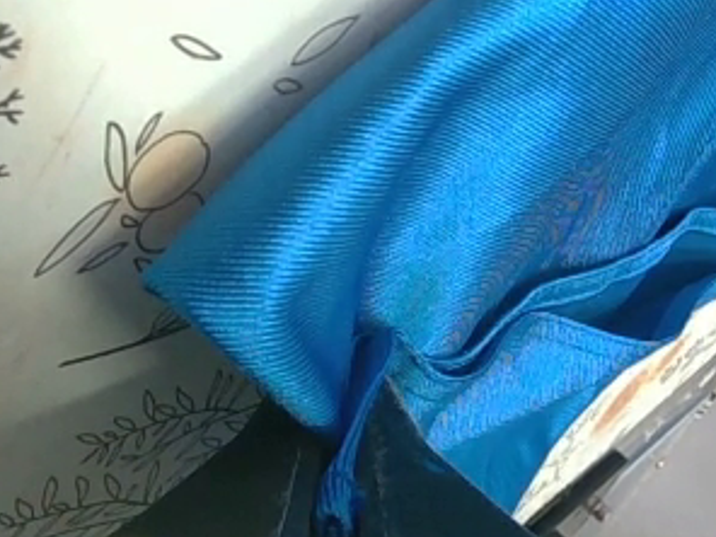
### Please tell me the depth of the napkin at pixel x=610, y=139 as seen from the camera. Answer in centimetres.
16.3 cm

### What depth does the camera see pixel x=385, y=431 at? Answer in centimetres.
10.9 cm

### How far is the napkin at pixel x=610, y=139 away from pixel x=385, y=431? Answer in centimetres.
7.9 cm

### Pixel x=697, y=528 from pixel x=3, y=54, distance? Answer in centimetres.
76.6 cm

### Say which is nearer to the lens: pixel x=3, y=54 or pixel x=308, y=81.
Pixel x=3, y=54

